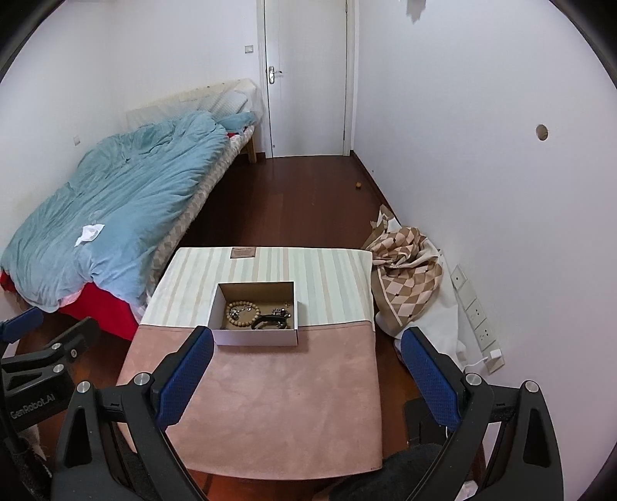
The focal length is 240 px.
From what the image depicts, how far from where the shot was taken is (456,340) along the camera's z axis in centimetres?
69.6

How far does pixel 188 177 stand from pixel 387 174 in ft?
4.239

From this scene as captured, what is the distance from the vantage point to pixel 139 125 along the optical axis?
1761 mm

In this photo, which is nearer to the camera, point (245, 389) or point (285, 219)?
point (245, 389)

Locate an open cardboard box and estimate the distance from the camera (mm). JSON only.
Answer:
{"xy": [257, 337], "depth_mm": 442}

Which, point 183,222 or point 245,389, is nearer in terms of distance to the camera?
point 245,389

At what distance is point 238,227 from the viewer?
4.999 feet

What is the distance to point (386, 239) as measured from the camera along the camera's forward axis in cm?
97.0

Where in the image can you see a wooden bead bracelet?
(243,313)

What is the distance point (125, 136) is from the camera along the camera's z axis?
149.3 cm

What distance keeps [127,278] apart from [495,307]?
3.707 ft

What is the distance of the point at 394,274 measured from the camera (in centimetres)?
98.7

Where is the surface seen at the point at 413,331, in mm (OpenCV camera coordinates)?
(50, 32, 100)

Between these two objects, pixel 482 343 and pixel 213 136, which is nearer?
pixel 482 343

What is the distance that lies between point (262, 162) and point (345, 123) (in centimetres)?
100.0

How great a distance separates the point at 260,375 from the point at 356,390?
7.44 inches

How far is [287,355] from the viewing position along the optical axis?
1.506 feet

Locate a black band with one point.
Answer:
(269, 319)

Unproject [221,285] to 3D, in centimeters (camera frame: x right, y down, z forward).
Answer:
(-19.1, 5.3, 50.8)

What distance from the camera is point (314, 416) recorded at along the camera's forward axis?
0.367 metres
